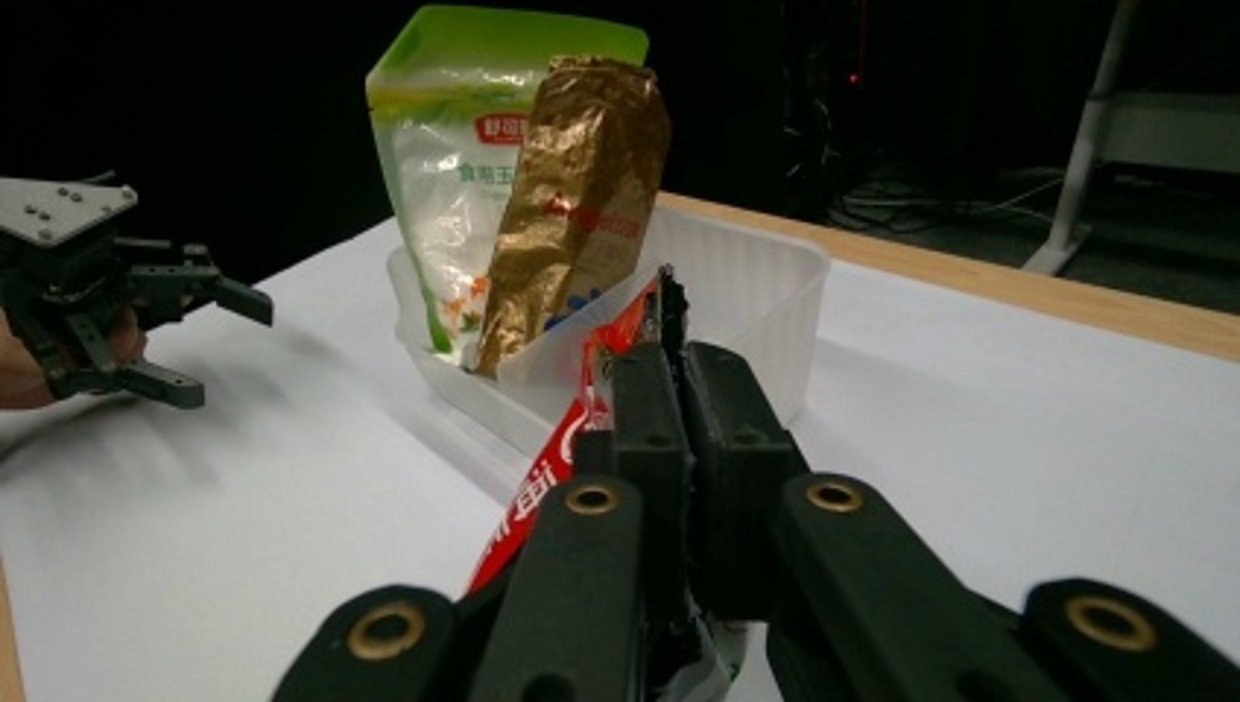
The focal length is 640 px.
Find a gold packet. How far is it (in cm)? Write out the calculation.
Pixel: (595, 141)
Opposite edges: (548, 325), (617, 62)
Size in the image = sqrt((617 - 548)^2 + (325 - 62)^2) = 272 px
Actual size: about 13.8 cm
Depth = focal length * actual size / size in the image = 640 * 13.8 / 272 = 32.5 cm
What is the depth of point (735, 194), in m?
1.814
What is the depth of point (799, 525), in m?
0.066
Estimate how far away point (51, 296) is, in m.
0.371
